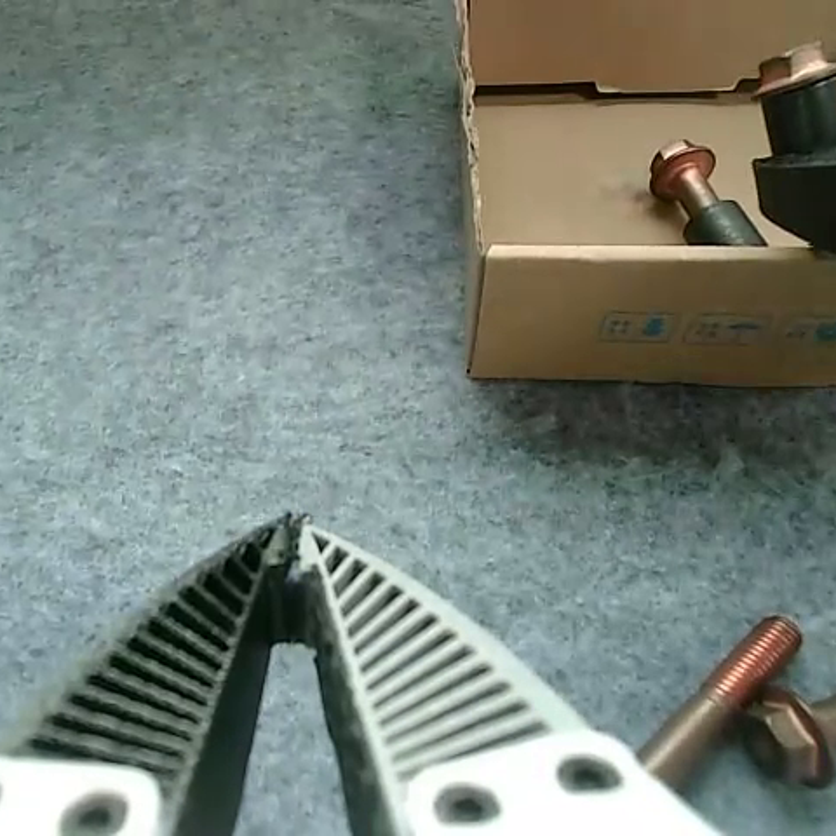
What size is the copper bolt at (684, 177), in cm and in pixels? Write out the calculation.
True size ≈ 2.2 cm
Edge pixels: (684, 141), (684, 211)
Size in pixels = 211 - 141 = 70 px
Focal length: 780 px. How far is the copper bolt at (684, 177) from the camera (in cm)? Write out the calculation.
Distance = focal length × true size / size in pixels = 780 × 2.2 / 70 = 24.5 cm
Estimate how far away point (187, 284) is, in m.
0.261
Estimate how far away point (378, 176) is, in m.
0.284
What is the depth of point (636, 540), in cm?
20.1
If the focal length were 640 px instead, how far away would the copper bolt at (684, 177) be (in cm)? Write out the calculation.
Distance = focal length × true size / size in pixels = 640 × 2.2 / 70 = 20.1 cm
